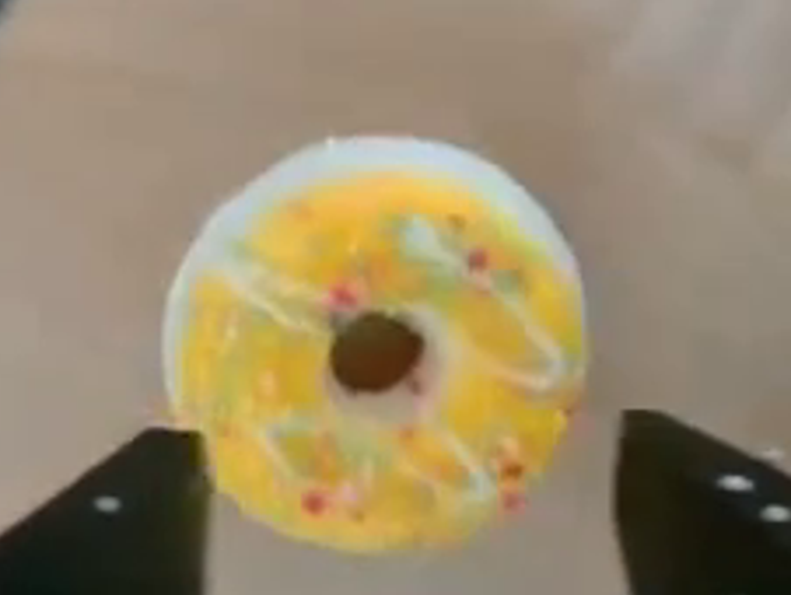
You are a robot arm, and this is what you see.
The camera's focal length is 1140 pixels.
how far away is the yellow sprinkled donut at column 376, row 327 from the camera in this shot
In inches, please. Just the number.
5.1
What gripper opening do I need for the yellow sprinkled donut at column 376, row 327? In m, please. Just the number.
0.049
